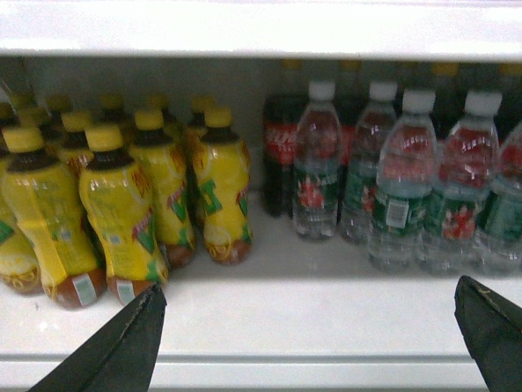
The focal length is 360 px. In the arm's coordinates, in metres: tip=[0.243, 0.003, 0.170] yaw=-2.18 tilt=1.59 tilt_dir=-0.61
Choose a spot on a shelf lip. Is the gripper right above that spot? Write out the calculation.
Shelf lip: pixel (481, 30)
Going straight down, the gripper lands: below the picture
Error right in the picture ≈ 0.110 m
Error up in the picture ≈ 0.149 m
Picture right, in the arm's axes = (cos(yaw), sin(yaw)) = (cos(-2.18), sin(-2.18)) = (-0.572, -0.820)
Picture up, in the arm's axes = (-sin(yaw), cos(yaw)) = (0.820, -0.572)
Move = error right · picture right + error up · picture up = 0.110 · (-0.572, -0.820) + 0.149 · (0.820, -0.572) = (0.059, -0.175) m
Goal = tip + move = (0.243, 0.003) + (0.059, -0.175) = (0.302, -0.172) m
Length of the move = √(0.059² + (-0.175)²) = 0.185 m
Lined up (within 0.02 m)? 0.185 ≥ 0.02, so no
